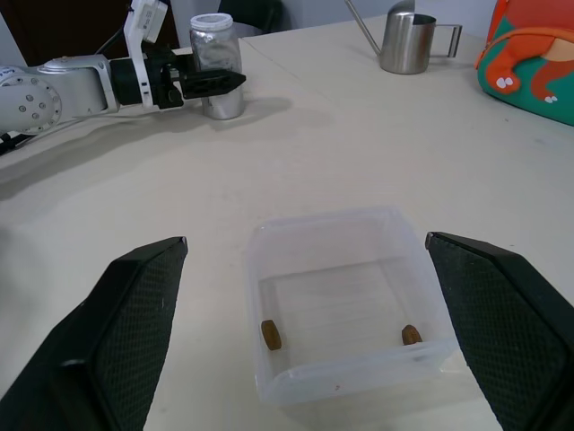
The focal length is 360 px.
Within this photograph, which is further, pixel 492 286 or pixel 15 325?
pixel 15 325

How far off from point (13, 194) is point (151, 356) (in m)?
0.360

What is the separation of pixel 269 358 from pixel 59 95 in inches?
12.87

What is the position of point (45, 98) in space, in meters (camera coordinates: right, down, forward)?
(-0.227, -0.111, 0.341)

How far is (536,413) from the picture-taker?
2.39 inches

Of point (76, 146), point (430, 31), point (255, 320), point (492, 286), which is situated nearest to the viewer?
point (492, 286)

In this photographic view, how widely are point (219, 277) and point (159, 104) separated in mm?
238

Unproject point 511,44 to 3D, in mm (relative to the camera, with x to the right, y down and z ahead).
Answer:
(289, -209, 436)

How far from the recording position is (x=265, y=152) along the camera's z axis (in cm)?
39.2

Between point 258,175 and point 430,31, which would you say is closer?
point 258,175

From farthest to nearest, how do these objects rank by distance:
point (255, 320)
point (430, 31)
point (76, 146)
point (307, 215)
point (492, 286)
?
point (430, 31), point (76, 146), point (307, 215), point (255, 320), point (492, 286)

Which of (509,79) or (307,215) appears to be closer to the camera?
(307,215)

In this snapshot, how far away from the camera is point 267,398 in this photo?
0.196 m

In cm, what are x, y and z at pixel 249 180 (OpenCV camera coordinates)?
(-3.0, -3.2, 35.2)

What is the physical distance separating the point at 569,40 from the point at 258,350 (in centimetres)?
46.9

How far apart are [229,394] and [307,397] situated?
0.044m

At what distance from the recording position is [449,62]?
58.4 centimetres

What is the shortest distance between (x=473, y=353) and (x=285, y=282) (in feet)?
0.600

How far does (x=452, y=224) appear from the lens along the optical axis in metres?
0.293

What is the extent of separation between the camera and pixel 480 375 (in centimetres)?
7.6

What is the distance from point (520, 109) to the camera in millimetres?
454

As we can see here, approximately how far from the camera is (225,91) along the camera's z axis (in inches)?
16.33

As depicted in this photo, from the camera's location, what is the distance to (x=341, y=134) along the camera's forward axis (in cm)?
41.7
